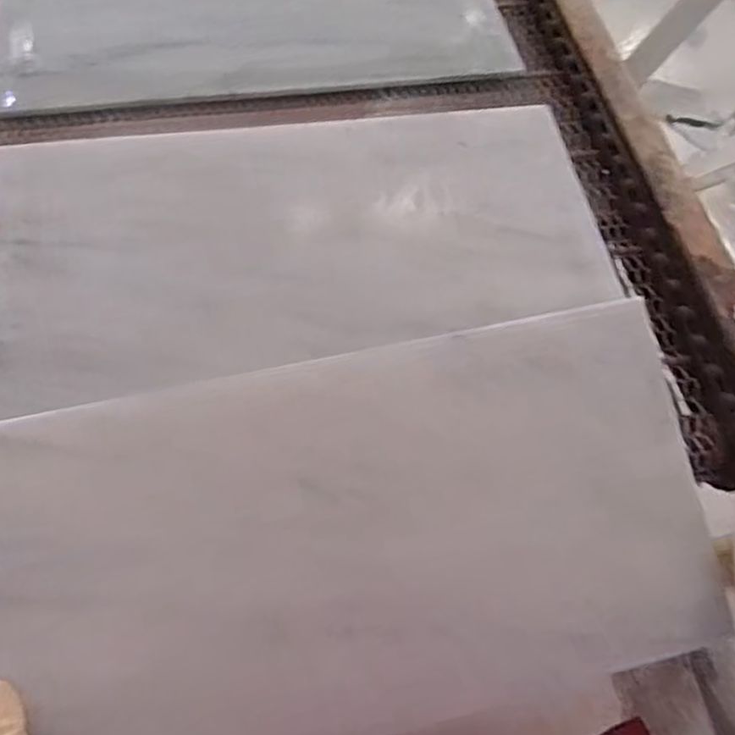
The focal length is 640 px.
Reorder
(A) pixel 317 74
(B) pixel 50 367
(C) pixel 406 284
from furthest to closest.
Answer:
(A) pixel 317 74
(C) pixel 406 284
(B) pixel 50 367

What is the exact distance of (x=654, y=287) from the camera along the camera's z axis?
0.681 m

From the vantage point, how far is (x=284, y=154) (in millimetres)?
611

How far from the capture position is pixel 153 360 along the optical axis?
549 millimetres

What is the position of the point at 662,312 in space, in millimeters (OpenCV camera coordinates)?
(290, -58, 667)

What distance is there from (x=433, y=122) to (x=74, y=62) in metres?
0.401

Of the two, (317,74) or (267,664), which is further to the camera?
(317,74)

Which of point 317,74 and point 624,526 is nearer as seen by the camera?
point 624,526

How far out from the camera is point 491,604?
592 mm

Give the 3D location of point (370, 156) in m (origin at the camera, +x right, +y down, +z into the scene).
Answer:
(0.001, -0.221, 0.654)

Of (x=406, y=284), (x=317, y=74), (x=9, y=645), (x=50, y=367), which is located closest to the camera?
(x=9, y=645)

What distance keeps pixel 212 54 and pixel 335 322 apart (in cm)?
36.7

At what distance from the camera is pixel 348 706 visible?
564 mm

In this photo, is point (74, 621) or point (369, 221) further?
point (369, 221)

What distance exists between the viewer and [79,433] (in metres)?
0.520

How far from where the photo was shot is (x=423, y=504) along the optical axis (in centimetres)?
58.9

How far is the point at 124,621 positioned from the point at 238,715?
4.77 inches

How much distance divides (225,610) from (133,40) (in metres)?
0.611

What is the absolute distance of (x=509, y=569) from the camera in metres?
0.593

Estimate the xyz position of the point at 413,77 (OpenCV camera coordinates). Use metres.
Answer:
(0.052, -0.342, 0.737)

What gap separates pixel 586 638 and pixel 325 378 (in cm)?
32.0

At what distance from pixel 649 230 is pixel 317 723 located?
1.872 feet

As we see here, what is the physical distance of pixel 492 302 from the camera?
61.8 cm
